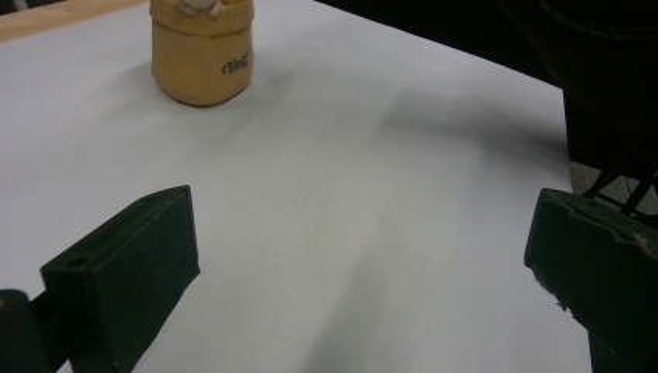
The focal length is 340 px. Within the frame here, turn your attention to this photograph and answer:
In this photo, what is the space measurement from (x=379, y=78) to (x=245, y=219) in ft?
0.769

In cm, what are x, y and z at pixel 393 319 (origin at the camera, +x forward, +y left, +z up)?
(17.8, -3.5, -7.1)

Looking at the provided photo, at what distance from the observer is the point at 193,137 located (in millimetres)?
251

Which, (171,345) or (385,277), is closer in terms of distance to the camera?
(171,345)

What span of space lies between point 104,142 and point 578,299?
0.270m

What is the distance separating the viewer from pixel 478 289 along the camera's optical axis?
0.657 ft

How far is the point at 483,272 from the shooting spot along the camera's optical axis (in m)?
0.209

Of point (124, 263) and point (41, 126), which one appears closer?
point (124, 263)

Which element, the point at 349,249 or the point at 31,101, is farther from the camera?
the point at 31,101

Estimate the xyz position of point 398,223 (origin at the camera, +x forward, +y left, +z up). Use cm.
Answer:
(22.6, -4.7, -2.5)

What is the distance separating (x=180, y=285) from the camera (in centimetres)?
7.8

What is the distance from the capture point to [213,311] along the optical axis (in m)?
0.165

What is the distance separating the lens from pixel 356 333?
17.0 cm

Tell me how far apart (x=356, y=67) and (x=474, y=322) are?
0.283 m

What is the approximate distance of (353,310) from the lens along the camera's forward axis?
178 mm

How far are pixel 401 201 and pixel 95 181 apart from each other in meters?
0.201

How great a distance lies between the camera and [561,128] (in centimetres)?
36.0
